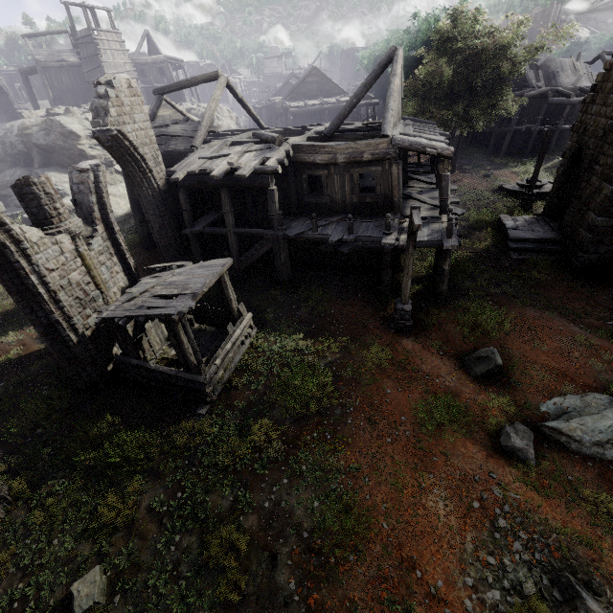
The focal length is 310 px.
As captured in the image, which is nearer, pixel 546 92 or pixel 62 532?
pixel 62 532

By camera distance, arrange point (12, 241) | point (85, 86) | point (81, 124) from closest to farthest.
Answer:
1. point (12, 241)
2. point (81, 124)
3. point (85, 86)

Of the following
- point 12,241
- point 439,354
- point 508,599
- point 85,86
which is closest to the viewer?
point 508,599

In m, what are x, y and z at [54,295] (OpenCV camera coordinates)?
(-7.06, -0.31, 8.58)

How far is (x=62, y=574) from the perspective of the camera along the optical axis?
6449 millimetres

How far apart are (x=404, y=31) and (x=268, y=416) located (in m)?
42.4

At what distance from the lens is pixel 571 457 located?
795 cm

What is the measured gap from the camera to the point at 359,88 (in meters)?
14.4

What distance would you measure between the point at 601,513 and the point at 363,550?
17.1 ft

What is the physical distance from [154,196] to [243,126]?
38.3 metres

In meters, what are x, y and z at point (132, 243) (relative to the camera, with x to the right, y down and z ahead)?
(-11.33, -4.09, 19.98)

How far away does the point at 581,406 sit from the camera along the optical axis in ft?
28.6

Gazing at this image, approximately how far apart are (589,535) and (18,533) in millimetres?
12590

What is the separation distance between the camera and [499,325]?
11.7 metres

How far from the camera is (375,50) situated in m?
43.5

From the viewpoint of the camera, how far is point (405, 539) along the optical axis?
260 inches

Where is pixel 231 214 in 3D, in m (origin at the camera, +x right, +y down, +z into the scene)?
(-3.41, -4.19, 13.90)

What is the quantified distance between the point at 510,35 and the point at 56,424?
30.8 meters

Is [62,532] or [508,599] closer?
[508,599]

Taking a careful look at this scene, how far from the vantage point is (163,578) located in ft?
20.7

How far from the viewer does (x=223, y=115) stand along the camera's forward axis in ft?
128

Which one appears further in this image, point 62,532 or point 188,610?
point 62,532

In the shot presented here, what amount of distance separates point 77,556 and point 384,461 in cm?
730
